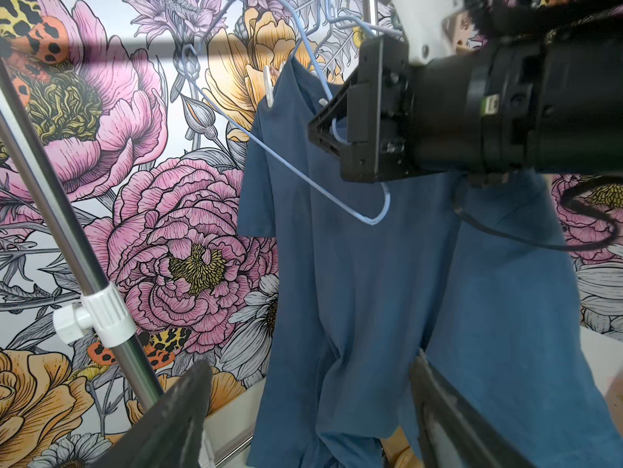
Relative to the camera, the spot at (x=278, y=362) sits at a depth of 54.0 cm.
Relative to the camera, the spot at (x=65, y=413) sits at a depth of 43.7 cm.
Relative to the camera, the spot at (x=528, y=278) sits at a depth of 18.1 cm.
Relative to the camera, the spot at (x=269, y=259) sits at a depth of 57.6 cm.
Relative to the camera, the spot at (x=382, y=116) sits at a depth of 13.2 cm.
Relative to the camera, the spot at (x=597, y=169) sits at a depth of 10.3 cm.
